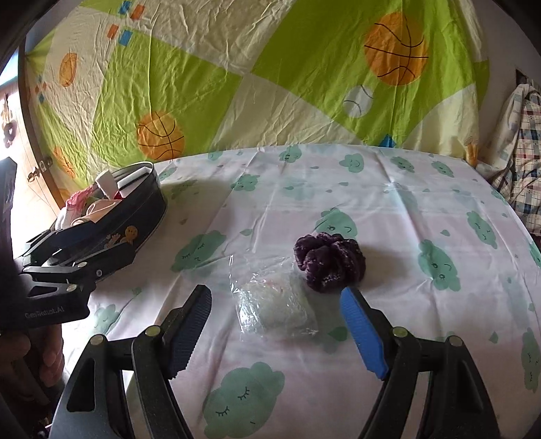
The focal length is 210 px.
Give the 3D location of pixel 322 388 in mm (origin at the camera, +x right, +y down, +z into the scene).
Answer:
(34, 109, 103)

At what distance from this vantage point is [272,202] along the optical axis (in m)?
0.277

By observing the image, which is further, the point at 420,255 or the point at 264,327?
the point at 420,255

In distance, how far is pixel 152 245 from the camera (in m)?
0.248

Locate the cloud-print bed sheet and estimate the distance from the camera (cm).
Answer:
[394, 208], 23.0 cm

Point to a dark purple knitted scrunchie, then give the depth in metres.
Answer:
(330,262), 0.151 metres

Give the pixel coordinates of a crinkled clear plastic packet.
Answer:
(276, 305)

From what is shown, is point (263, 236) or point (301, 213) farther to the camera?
point (301, 213)

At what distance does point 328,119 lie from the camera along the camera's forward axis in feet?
1.263

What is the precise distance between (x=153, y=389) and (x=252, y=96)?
1.486ft

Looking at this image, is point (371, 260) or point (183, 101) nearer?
point (371, 260)

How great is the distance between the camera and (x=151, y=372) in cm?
4.7

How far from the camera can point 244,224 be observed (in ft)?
0.822

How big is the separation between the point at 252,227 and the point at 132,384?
209 millimetres

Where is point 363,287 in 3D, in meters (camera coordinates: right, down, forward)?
(0.077, 0.056, 0.159)

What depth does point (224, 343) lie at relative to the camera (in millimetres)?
139

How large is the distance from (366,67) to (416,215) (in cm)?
29.1

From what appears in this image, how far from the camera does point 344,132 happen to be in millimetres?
392

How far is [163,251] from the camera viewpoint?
23.5cm

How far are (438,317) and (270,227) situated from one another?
194mm
